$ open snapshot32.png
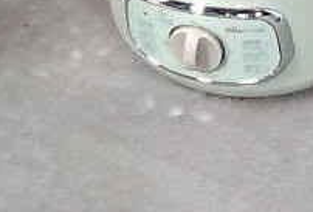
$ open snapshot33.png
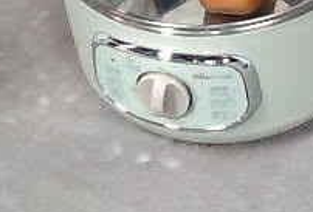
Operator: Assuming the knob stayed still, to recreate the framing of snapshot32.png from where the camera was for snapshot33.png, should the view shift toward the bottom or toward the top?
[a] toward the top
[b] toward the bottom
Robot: [b]
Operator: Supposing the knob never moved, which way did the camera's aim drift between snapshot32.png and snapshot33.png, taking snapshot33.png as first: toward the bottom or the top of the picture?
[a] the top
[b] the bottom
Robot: [b]
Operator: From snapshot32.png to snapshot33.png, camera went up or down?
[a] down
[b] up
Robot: [b]
